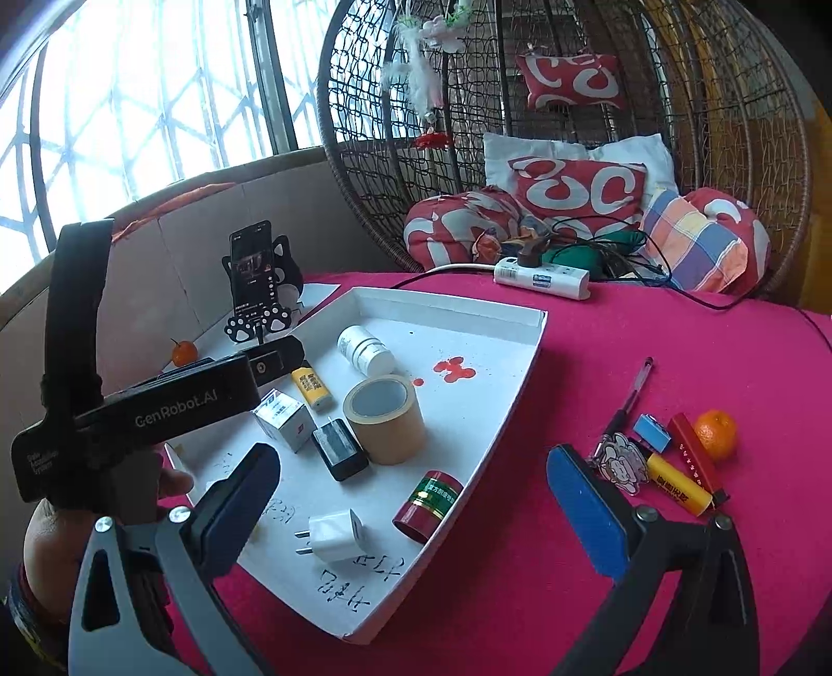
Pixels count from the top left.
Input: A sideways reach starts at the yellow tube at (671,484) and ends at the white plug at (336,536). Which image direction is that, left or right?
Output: left
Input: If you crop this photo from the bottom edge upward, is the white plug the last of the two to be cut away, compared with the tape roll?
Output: no
